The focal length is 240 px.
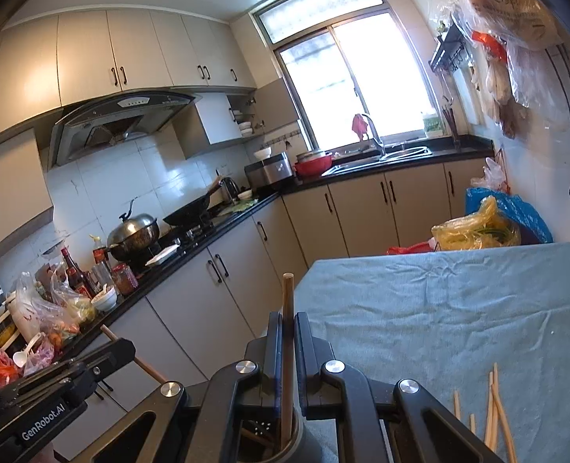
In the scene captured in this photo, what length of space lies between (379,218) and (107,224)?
64.66 inches

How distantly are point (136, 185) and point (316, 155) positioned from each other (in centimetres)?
129.7

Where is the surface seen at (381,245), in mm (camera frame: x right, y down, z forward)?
(637, 85, 1505)

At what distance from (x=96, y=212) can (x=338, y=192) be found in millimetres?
1473

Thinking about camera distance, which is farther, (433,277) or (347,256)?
(347,256)

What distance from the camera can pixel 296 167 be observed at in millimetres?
1845

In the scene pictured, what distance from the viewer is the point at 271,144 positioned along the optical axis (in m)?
2.142

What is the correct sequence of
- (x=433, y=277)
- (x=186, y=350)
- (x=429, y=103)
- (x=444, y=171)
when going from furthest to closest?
(x=429, y=103), (x=444, y=171), (x=186, y=350), (x=433, y=277)

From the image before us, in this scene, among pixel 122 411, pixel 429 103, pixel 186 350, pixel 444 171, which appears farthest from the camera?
pixel 429 103

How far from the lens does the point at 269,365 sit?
0.076 metres

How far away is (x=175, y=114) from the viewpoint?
1.297 metres

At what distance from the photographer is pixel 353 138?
1925 millimetres

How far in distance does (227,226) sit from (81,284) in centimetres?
77.9

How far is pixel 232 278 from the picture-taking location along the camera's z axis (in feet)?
3.969

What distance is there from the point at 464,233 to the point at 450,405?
652 mm

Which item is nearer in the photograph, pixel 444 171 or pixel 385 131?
pixel 444 171

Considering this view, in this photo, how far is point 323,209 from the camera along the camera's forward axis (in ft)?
5.214

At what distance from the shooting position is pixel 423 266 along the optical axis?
437 mm

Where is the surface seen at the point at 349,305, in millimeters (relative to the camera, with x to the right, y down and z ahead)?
(120, 135, 421)

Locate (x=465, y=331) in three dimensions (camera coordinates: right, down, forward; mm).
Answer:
(264, 137, 255)

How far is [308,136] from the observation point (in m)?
2.036

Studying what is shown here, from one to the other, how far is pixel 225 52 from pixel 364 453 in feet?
7.564

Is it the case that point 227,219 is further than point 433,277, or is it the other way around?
point 227,219
